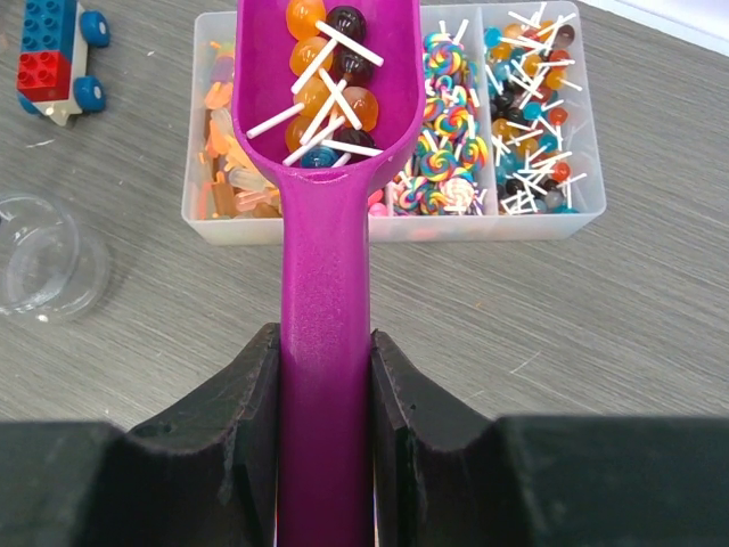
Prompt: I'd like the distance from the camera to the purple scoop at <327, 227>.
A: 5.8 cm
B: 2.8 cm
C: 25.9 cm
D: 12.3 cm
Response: D

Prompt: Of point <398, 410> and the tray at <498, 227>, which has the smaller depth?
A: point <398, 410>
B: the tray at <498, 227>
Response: A

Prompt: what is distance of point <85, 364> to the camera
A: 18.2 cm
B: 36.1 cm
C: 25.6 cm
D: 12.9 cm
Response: B

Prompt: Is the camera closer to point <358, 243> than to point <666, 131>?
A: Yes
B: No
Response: A

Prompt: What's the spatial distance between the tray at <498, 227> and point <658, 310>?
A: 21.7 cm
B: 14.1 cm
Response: B

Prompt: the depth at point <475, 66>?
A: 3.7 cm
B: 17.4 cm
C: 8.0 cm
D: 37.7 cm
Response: D

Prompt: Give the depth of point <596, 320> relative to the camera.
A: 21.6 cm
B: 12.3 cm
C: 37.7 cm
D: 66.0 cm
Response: C

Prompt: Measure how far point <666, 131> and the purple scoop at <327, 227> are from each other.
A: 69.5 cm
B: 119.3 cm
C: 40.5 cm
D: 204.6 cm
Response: C

